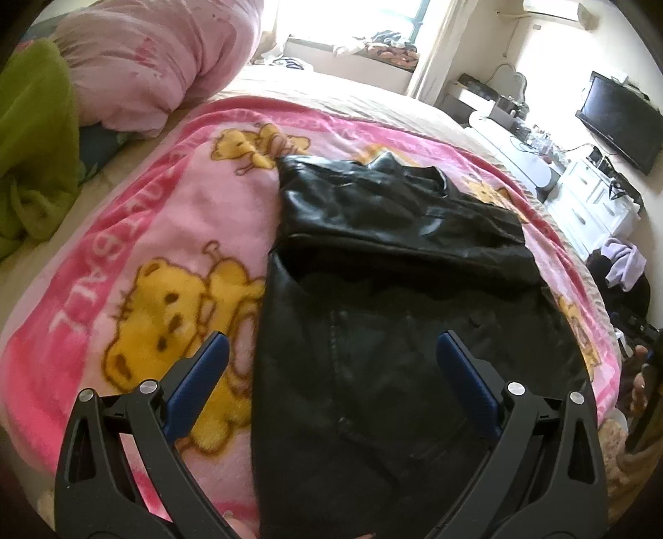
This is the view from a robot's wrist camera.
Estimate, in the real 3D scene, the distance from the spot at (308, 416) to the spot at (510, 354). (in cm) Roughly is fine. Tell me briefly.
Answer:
Around 24 cm, point to point.
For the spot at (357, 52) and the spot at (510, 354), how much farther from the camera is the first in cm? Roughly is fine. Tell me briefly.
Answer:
Around 175 cm, I think.
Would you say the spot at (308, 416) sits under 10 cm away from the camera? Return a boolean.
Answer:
False
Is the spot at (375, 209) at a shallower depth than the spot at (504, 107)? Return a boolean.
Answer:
True
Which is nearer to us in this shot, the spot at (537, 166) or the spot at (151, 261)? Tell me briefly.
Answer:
Going with the spot at (151, 261).
